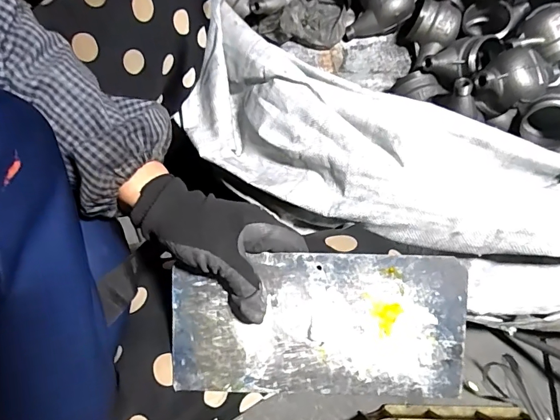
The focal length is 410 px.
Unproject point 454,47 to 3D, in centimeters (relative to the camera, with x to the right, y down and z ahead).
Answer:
(28.9, -27.0, 67.5)

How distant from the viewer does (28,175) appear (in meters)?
0.23

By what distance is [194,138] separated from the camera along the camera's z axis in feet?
1.88

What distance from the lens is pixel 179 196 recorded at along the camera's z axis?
12.33 inches

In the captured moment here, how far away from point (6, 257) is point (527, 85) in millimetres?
640

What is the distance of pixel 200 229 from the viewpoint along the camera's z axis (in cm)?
30.9

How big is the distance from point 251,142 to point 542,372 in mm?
670

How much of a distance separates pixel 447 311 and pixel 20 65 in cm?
37.2

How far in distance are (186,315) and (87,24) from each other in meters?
0.33

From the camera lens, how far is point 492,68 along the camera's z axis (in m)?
0.59

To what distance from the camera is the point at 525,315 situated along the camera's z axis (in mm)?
594

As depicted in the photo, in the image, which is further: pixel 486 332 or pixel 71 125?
pixel 486 332

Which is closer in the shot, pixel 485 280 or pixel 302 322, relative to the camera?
pixel 302 322

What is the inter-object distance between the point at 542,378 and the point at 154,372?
0.73m

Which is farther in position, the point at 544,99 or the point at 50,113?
the point at 544,99

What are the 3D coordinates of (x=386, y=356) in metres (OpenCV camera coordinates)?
(0.088, 0.122, 0.337)

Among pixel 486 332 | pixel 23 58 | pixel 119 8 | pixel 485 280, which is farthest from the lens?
pixel 486 332

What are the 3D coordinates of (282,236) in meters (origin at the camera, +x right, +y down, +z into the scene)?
(0.002, 0.021, 0.320)

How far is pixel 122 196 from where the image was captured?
0.31 meters

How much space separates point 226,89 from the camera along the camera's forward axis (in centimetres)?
58.0

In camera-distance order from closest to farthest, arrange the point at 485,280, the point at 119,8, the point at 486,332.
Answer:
the point at 119,8, the point at 485,280, the point at 486,332

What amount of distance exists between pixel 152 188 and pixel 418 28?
2.015 ft

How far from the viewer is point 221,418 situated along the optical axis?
0.36 meters
